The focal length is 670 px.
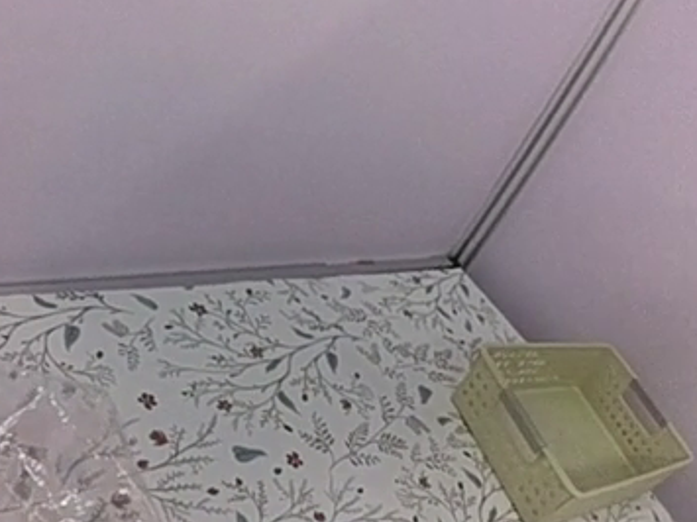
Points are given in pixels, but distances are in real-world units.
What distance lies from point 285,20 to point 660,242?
1.985 feet

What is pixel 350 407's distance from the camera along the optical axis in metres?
0.679

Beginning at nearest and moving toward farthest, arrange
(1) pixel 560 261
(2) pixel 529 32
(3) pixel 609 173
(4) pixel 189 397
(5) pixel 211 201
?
(4) pixel 189 397 → (5) pixel 211 201 → (2) pixel 529 32 → (3) pixel 609 173 → (1) pixel 560 261

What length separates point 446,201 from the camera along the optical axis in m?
0.981

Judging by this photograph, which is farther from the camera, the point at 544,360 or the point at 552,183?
the point at 552,183

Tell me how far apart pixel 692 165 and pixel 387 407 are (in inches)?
20.94

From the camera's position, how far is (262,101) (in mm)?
636

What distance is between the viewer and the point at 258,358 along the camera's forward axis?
670 millimetres

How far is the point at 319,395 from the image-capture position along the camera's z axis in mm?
672

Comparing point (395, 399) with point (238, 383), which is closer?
point (238, 383)

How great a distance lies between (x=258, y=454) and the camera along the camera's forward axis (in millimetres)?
573

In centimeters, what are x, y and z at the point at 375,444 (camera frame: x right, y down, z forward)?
(2.9, 18.3, 65.5)

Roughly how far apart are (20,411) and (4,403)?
0.015 m

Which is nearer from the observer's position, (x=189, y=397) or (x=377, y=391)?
(x=189, y=397)

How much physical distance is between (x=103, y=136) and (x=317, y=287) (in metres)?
0.348

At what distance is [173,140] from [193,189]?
0.072m

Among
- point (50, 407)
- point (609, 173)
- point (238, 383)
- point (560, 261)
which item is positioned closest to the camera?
point (50, 407)

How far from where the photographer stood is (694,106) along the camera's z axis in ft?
2.706

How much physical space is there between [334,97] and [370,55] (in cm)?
5.8

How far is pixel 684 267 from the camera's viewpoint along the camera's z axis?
849 millimetres

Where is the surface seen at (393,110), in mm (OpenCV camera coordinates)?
(54, -173, 763)

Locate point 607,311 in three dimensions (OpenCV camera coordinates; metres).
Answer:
(0.382, 0.073, 0.937)

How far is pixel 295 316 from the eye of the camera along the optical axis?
2.478 feet
